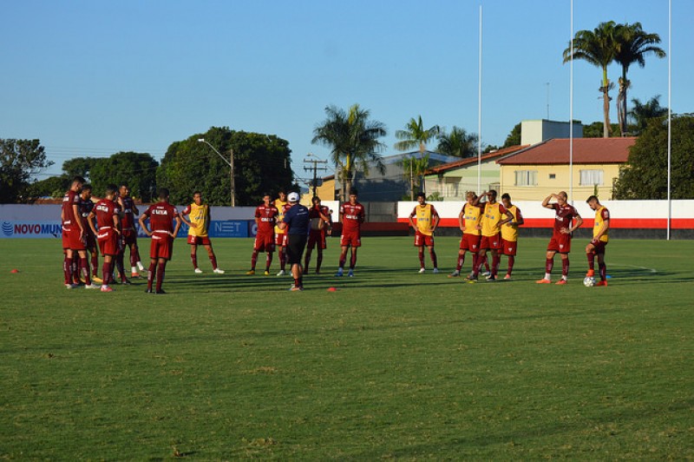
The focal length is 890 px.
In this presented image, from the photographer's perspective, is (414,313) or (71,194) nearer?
(414,313)

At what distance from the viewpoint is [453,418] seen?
6.64 m

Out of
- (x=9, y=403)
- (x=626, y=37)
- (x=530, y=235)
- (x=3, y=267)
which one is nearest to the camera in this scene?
(x=9, y=403)

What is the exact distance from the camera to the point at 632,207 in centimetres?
5419

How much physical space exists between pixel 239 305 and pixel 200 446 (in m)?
8.55

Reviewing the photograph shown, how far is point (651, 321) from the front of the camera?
12492 millimetres

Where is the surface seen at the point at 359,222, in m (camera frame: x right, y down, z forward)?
(0.31, -0.20, 21.81)

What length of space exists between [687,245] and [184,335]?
123 ft

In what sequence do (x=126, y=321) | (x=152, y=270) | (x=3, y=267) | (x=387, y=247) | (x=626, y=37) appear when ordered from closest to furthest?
(x=126, y=321) → (x=152, y=270) → (x=3, y=267) → (x=387, y=247) → (x=626, y=37)

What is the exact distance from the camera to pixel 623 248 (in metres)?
39.4

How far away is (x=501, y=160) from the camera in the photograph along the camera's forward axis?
238ft

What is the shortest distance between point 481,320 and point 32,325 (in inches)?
239

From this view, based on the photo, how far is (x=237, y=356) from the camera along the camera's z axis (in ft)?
30.6

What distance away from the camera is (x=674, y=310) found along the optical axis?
45.6ft

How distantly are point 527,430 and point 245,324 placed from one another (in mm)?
6201

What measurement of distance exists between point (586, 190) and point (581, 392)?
63.6m

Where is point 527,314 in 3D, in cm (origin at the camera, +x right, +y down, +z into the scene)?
(268, 125, 1323)

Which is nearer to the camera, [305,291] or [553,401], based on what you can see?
[553,401]

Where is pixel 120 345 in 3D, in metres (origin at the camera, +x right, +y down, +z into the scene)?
(-2.55, 1.28, 10.02)

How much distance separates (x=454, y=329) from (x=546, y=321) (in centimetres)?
165

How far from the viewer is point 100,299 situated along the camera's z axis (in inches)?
598

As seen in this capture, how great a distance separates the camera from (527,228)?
57.1 meters

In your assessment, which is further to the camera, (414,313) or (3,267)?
(3,267)
